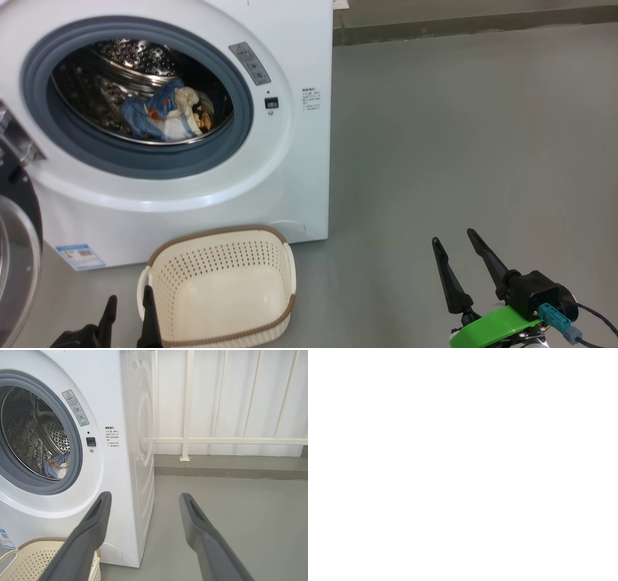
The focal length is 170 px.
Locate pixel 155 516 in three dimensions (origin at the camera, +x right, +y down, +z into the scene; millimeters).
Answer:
(6, 243, 815)

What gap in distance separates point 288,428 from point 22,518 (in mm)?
1514

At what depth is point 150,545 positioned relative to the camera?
0.66 metres

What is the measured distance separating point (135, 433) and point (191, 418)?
86.5 centimetres

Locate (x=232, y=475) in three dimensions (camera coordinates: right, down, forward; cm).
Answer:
(52.2, 6.5, 119.0)

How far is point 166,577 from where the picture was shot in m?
0.54

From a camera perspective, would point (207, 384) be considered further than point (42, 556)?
Yes

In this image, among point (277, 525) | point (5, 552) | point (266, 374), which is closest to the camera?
point (5, 552)

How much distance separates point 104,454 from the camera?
0.39m

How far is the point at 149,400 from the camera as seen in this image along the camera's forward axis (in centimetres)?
59.0

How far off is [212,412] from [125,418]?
972 mm

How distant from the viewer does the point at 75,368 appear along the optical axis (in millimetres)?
318

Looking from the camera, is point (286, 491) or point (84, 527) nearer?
point (84, 527)

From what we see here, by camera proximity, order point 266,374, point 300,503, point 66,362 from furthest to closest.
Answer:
point 266,374, point 300,503, point 66,362

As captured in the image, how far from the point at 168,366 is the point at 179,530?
3.134ft

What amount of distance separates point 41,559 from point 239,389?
1.32m

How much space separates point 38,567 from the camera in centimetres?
53.0

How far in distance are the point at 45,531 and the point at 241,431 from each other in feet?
4.10

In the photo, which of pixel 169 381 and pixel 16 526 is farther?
pixel 169 381

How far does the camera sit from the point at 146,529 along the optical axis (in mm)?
665

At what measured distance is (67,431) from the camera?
0.39m

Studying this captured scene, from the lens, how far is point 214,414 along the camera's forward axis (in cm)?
118.4

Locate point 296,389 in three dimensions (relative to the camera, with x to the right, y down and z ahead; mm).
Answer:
(857, -459, 1077)
